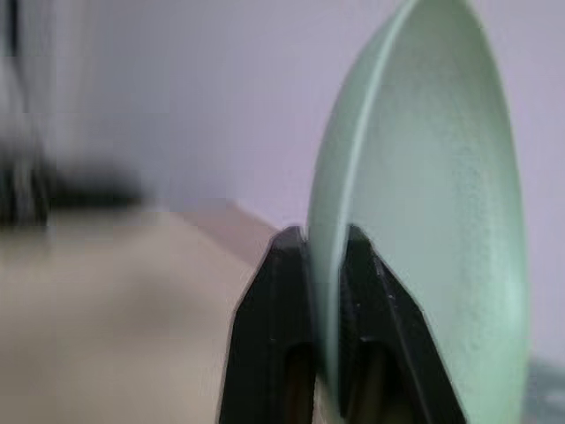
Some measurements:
Looking through the camera, the green plate near column 423, row 176 is about 15 centimeters away.
Looking through the camera, the spot at pixel column 472, row 205 is about 18 centimeters away.
Looking through the camera, the spot at pixel column 329, row 240 is about 7 centimeters away.
Looking through the camera, the spot at pixel column 345, row 405 is about 6 centimeters away.
Looking through the camera, the spot at pixel column 485, row 332 is about 18 centimeters away.
Looking through the camera, the spot at pixel column 518, row 368 is about 19 centimeters away.
